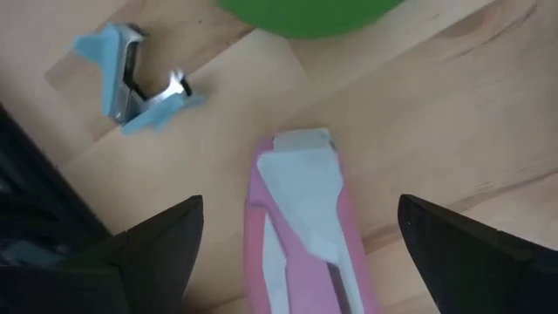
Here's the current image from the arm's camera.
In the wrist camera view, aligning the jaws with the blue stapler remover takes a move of 83 mm to the left and 43 mm up.
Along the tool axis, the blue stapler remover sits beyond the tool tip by 47 mm.
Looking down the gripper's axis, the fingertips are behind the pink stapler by 15 mm.
